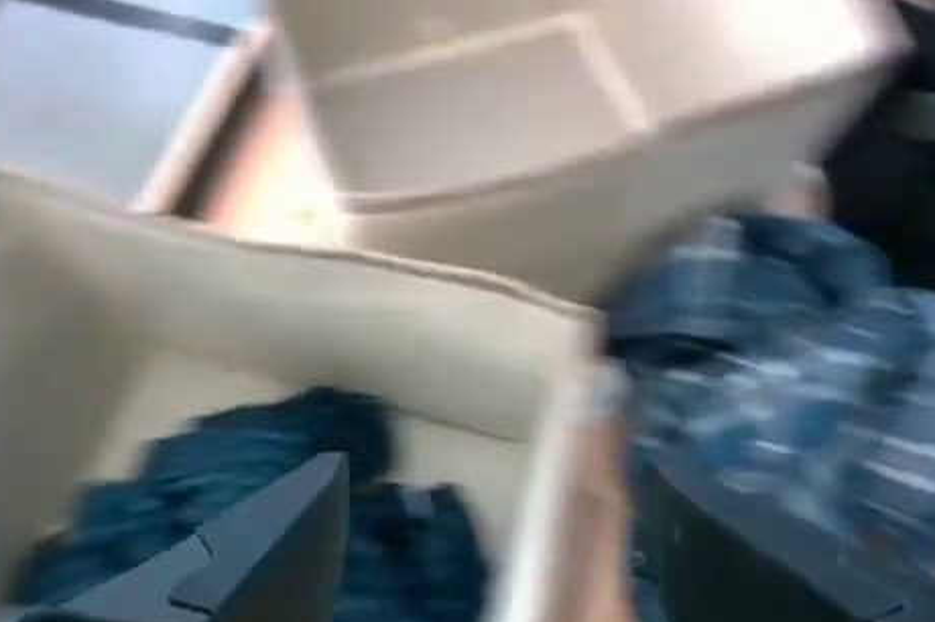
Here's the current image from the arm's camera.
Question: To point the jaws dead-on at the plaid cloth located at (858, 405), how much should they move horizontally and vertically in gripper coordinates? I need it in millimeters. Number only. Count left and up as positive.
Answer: (-210, -79)

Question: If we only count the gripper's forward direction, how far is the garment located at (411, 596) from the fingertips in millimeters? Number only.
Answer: 197

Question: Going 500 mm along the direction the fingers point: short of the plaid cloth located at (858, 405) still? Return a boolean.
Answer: False

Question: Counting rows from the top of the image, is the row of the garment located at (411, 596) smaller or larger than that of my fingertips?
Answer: Larger

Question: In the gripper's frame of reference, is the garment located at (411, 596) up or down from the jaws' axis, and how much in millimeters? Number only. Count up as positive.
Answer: -182

